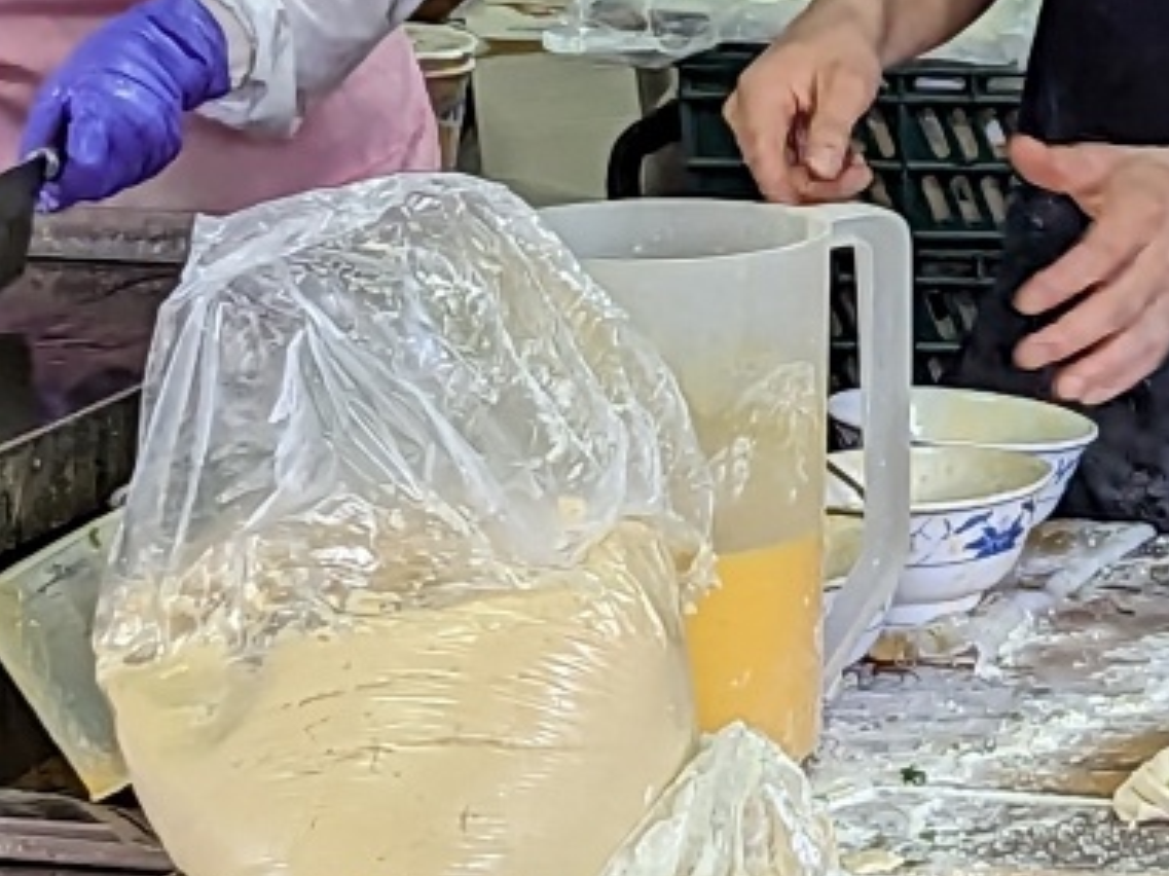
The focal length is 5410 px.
- Before I do anything, I need to know how wide the purple latex glove at <128, 100> is.
- 0.09 m
- Depth-wise, which is further back, the plastic bag of batter at <402, 578> or the purple latex glove at <128, 100>?
- the purple latex glove
- What is the distance between the camera and the white plastic pitcher at <769, 427>?
- 2.64 m
- The white plastic pitcher at <769, 427> — real length?
- 0.27 m
